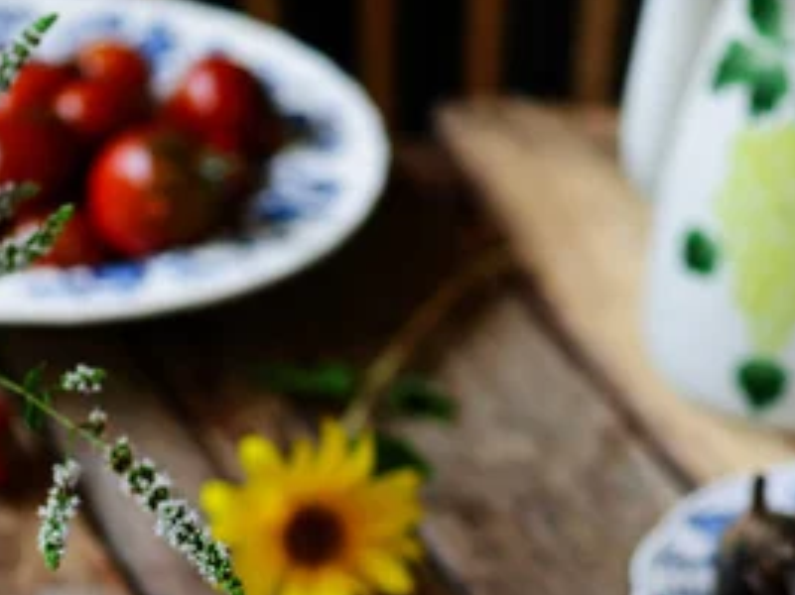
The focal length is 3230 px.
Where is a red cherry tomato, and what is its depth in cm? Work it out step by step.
Position in the image: (150, 194)
Edges: (99, 156), (206, 233)
Span in the image = sqrt((206 - 99)^2 + (233 - 156)^2) = 132 px
Physical span ≈ 5.7 cm
Distance = focal length * physical span / span in the image = 3230 * 5.7 / 132 = 139.5 cm
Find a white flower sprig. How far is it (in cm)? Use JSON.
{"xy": [93, 438], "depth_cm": 99.2}
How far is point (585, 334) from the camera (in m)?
1.432
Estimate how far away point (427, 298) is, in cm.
145.4
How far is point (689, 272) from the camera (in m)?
1.318
